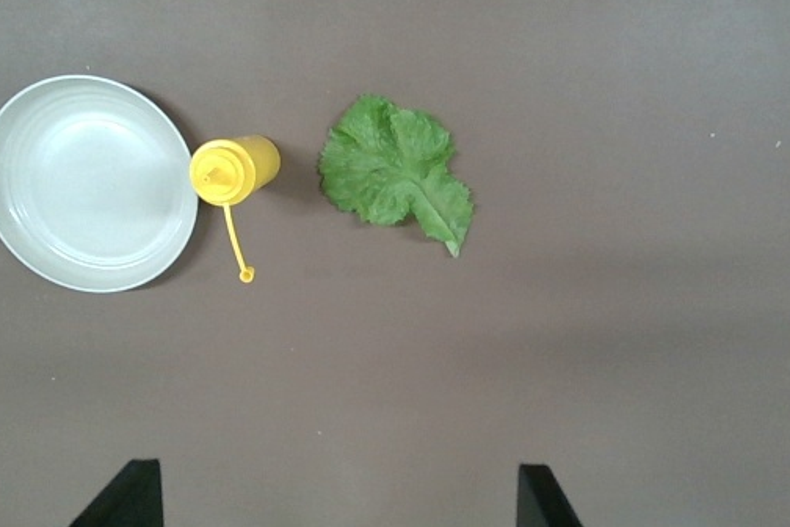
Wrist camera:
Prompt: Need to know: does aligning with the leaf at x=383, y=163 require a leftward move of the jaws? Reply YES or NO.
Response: NO.

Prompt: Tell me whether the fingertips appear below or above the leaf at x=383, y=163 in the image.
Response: Below.

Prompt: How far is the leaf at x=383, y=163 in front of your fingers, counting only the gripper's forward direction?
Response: Approximately 16.2in.

